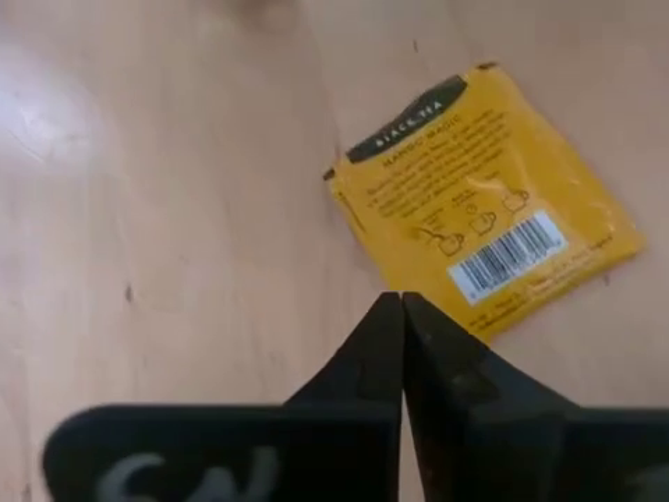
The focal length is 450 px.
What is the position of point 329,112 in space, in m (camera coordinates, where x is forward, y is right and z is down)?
(0.158, -0.002, -0.048)

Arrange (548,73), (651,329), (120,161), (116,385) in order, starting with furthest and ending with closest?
1. (120,161)
2. (116,385)
3. (548,73)
4. (651,329)

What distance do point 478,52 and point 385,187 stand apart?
5.6 centimetres

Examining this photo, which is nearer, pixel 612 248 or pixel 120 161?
pixel 612 248

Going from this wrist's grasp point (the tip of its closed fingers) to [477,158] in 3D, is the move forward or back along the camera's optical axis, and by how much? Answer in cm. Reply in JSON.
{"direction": "forward", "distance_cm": 2.3}

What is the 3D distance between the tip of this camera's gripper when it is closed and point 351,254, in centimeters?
4.0

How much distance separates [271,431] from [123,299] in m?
0.151

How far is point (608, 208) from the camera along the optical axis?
0.388 ft

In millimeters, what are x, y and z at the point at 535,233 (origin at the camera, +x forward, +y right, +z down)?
(121, 55, -5)

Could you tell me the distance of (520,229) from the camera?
12.3 centimetres

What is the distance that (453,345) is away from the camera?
8.0 cm

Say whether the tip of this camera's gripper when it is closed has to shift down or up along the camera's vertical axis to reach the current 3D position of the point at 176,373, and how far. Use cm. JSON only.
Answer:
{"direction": "down", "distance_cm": 2.2}

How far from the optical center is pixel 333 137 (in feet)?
0.510

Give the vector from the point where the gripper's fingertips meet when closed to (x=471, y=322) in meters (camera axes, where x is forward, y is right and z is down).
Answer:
(0.014, 0.023, 0.001)

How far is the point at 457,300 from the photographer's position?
0.124 metres

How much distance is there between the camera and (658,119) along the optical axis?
123 millimetres

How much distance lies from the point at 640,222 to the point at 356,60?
10.5 centimetres

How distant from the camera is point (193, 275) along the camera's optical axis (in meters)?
0.160

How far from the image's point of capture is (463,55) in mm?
147

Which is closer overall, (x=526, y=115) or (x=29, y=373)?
(x=526, y=115)

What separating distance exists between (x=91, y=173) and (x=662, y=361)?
20.7cm

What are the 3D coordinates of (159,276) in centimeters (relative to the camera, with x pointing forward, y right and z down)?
(16.5, -6.3, 0.9)

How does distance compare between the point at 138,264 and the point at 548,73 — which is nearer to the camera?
the point at 548,73

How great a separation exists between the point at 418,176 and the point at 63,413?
0.149m

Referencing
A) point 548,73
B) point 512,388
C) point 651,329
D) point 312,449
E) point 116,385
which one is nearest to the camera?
point 312,449

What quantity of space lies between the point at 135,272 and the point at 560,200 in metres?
0.145

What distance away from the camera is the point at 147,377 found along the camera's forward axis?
0.156m
